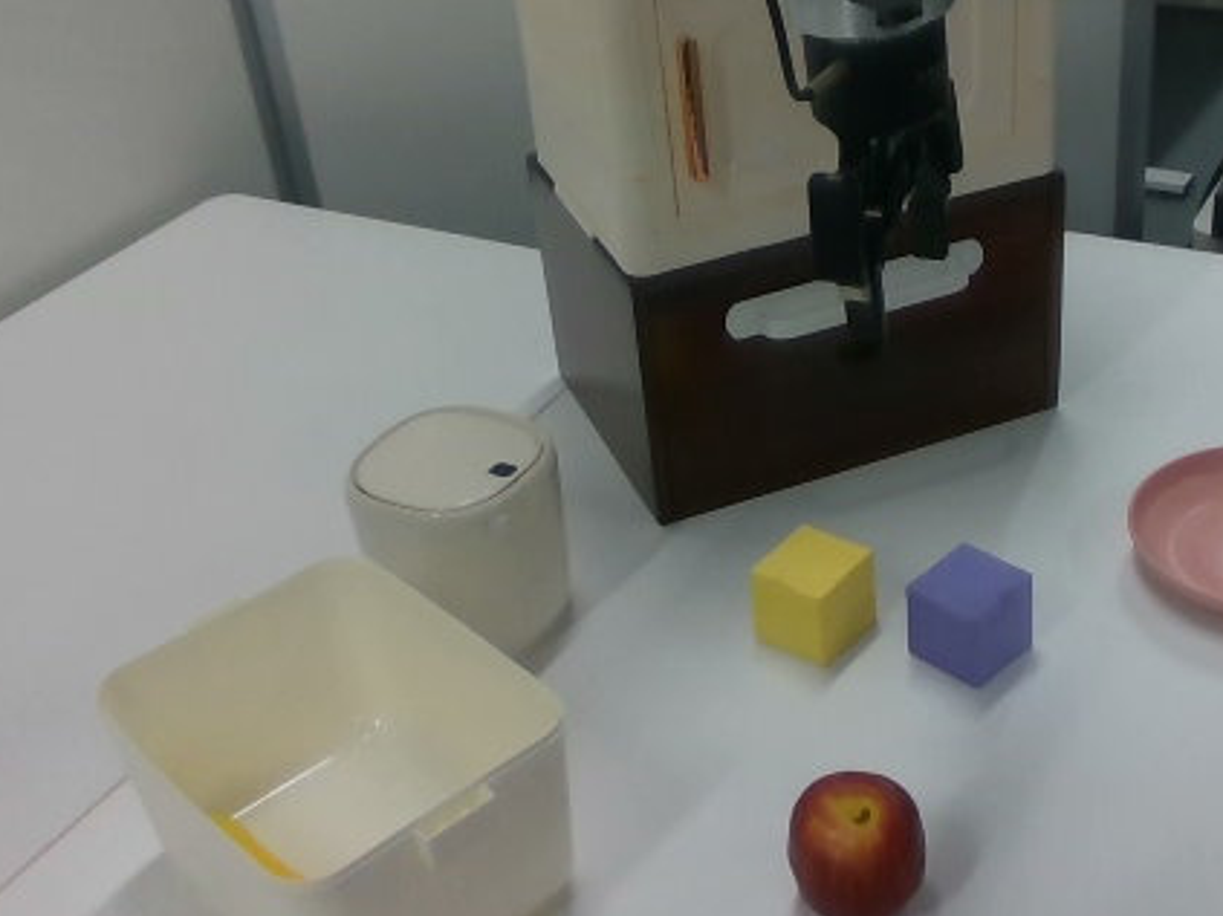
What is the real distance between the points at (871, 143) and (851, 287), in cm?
8.0
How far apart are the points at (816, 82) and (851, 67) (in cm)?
2.2
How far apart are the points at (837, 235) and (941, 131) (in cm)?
13.1
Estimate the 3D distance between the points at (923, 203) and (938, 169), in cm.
4.0
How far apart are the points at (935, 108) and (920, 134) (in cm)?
4.1
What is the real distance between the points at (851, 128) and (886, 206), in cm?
4.8
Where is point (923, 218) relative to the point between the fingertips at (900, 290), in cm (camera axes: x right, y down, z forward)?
1.5, -4.4, 1.9
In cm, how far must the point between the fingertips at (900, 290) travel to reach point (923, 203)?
5.5
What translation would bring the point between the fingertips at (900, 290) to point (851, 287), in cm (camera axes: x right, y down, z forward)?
-3.2, 0.2, -5.6
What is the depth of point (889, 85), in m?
0.906
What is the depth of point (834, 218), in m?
0.925
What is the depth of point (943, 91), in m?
0.928
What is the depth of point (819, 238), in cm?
92.9
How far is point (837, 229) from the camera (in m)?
0.921
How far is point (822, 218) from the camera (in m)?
0.923
